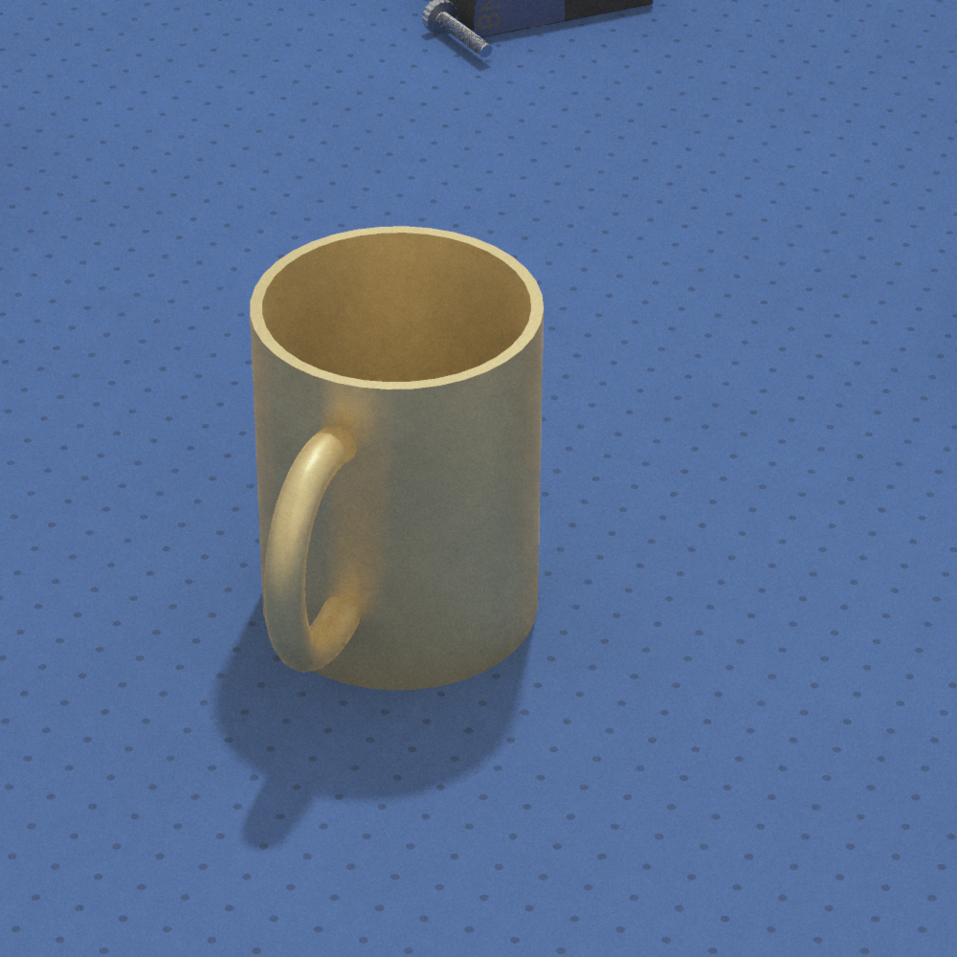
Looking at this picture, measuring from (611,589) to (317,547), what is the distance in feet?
0.305

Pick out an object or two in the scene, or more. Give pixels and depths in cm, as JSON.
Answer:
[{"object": "mug", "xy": [398, 455], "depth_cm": 79.7}]

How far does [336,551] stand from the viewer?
0.819m

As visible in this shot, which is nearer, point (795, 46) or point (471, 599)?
point (471, 599)

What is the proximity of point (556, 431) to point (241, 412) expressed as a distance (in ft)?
0.294

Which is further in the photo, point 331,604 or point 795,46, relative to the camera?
point 795,46

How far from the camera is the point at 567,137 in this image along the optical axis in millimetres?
1061

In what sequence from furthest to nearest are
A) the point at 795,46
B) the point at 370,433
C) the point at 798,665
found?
1. the point at 795,46
2. the point at 798,665
3. the point at 370,433

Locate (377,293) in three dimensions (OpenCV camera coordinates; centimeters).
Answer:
(-2.6, -4.8, 85.2)

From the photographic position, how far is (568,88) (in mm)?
1086

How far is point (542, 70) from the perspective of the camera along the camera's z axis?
3.595 feet

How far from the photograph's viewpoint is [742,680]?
0.845 meters

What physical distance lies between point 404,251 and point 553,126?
0.233m

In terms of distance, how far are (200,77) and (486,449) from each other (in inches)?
12.80

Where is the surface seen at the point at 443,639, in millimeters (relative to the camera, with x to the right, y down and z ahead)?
(-9, 41, 834)

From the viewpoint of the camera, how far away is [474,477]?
808mm

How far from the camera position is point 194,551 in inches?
34.92

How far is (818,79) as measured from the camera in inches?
42.98
